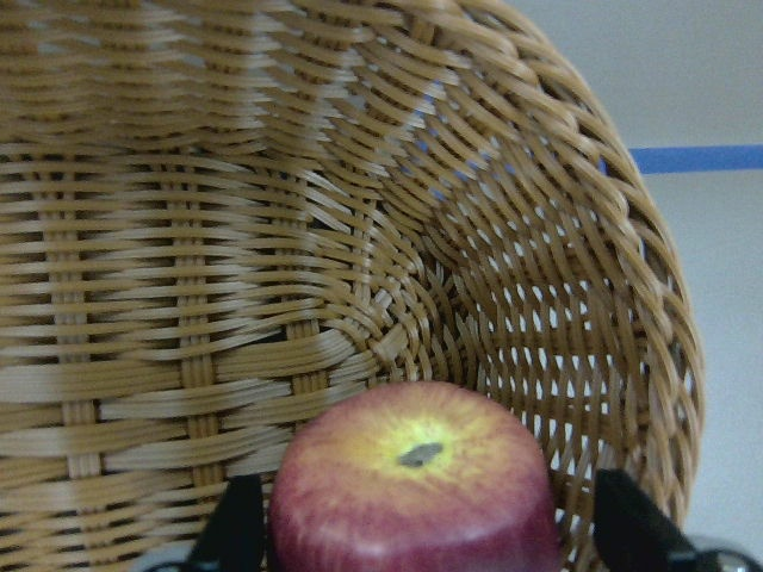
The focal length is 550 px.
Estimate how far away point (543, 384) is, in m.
0.18
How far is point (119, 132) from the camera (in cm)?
15.7
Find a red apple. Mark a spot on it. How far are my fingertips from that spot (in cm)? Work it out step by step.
Where the fingertips would meet: pixel (424, 485), depth ≈ 16.0 cm
Red apple: pixel (414, 477), depth ≈ 13.5 cm
Ahead = object depth - fingertip depth = 13.5 - 16.0 = -2.5 cm
Right of the fingertips ≈ -0.4 cm
Down from the fingertips ≈ -1.1 cm
Straight-line distance = sqrt(ahead^2 + right^2 + down^2) = sqrt((-2.5)^2 + (-0.4)^2 + (-1.1)^2) = 2.8 cm
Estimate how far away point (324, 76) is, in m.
0.14
